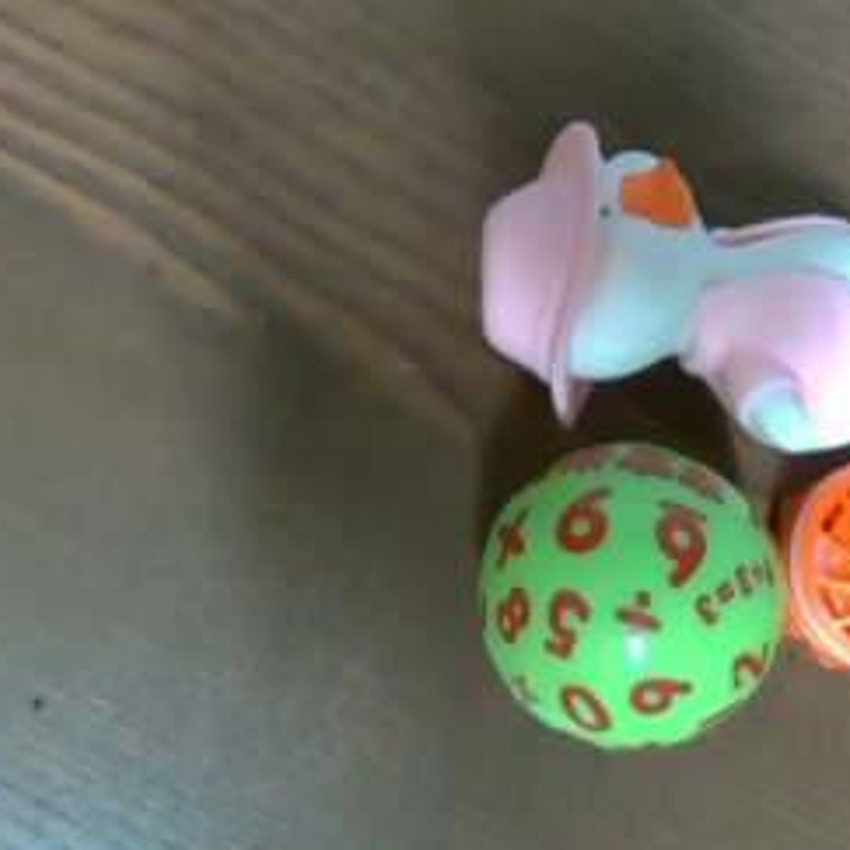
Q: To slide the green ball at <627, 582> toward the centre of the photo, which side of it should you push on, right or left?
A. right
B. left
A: A
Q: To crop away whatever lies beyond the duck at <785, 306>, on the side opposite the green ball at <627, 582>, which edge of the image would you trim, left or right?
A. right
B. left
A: A
